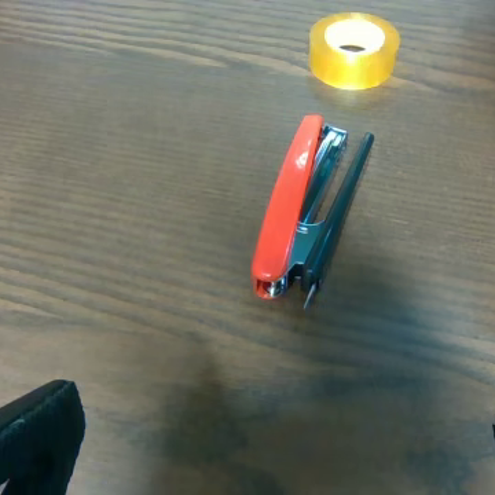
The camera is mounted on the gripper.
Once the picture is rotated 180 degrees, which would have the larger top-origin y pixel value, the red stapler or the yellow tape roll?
the yellow tape roll
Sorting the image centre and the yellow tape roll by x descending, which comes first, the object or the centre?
the object
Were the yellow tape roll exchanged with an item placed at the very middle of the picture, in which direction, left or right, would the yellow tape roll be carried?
left
